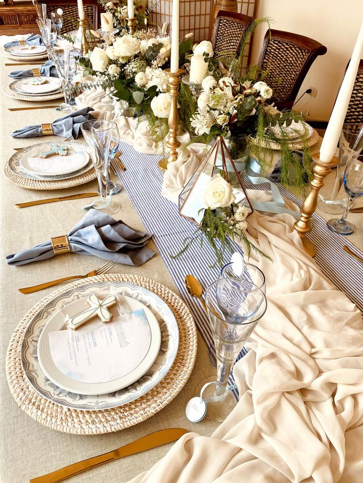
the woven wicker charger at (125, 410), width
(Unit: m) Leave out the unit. 0.289
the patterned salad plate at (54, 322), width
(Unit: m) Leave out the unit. 0.261
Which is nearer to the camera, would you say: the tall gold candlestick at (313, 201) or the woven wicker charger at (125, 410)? woven wicker charger
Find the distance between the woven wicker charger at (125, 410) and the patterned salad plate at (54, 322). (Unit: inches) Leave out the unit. 8.1
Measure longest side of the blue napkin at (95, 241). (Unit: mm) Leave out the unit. 297
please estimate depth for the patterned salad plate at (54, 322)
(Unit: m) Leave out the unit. 0.951
